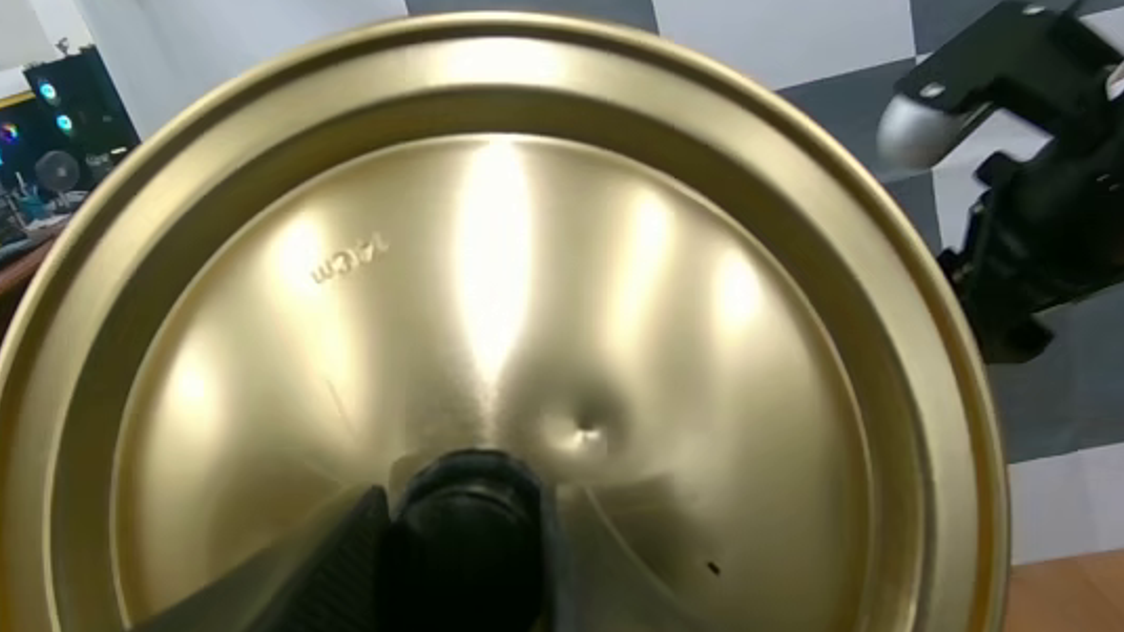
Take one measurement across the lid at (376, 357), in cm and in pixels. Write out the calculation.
Physical size ≈ 17.2 cm
Opposite edges: (18, 320), (992, 422)
Size in pixels = √((992 − 18)² + (422 − 320)²) = 979 px
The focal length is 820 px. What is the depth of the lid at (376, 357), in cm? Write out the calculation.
Depth = focal length × physical size / size in pixels = 820 × 17.2 / 979 = 14.4 cm
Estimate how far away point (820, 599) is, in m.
0.145
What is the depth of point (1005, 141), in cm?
53.5
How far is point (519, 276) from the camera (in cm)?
14.8
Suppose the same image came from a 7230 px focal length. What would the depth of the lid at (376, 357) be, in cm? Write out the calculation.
Depth = focal length × physical size / size in pixels = 7230 × 17.2 / 979 = 127.0 cm
